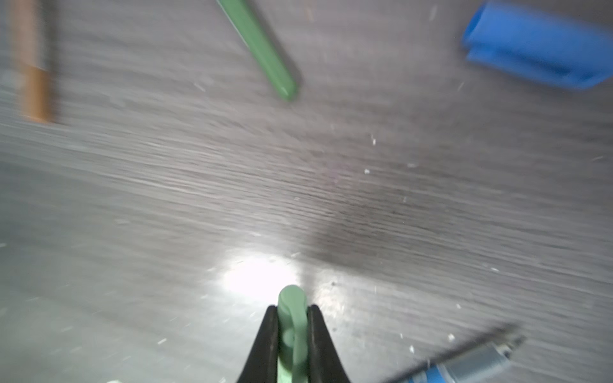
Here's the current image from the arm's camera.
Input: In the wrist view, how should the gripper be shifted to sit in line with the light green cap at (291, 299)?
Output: Right 0.0 cm, up 1.4 cm
